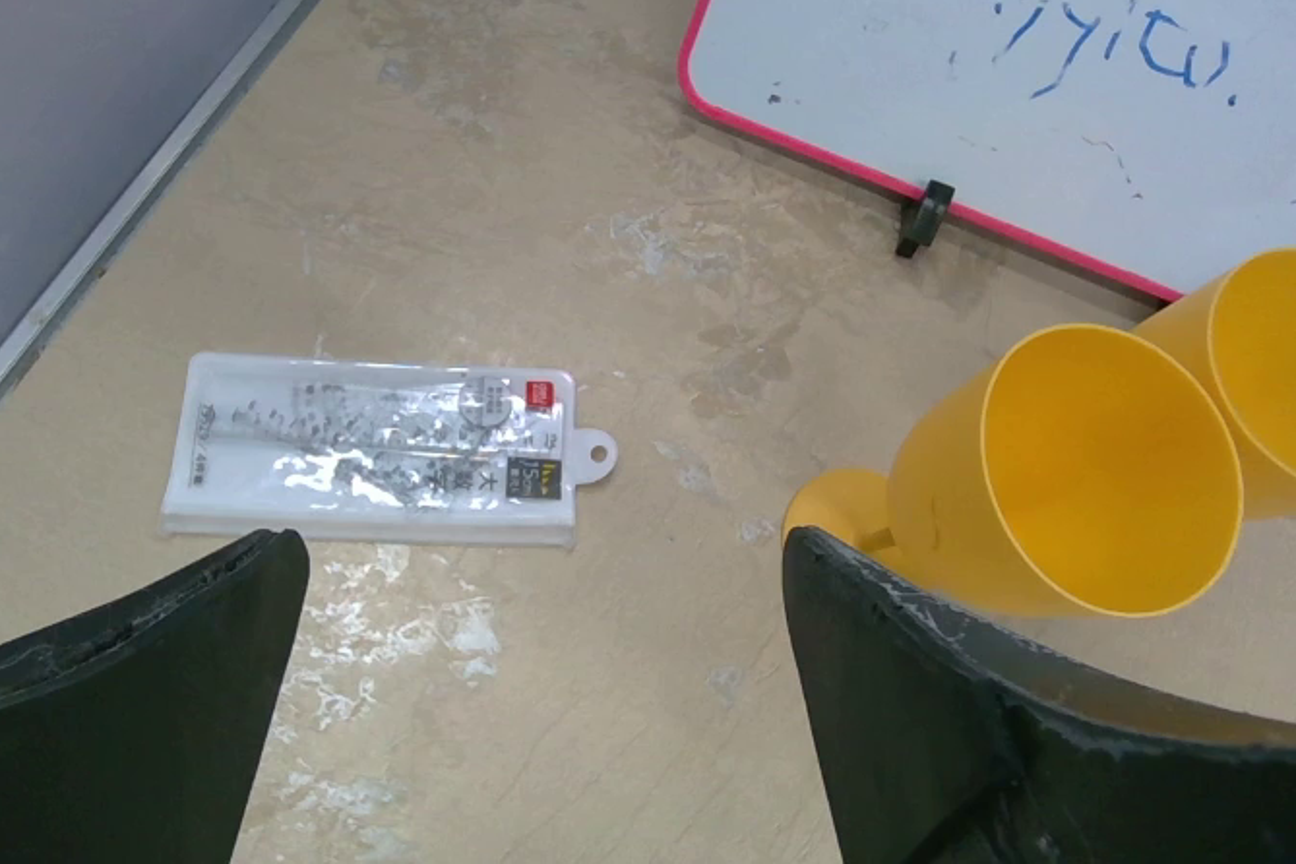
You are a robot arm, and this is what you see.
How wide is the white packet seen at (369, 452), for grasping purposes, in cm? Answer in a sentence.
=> The width across the white packet seen at (369, 452) works out to 7.8 centimeters.
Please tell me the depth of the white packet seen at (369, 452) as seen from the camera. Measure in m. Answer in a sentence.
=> Looking through the camera, the white packet seen at (369, 452) is about 0.370 meters away.
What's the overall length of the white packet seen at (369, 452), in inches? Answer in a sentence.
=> Along its longest axis, the white packet seen at (369, 452) measures 7.6 inches.
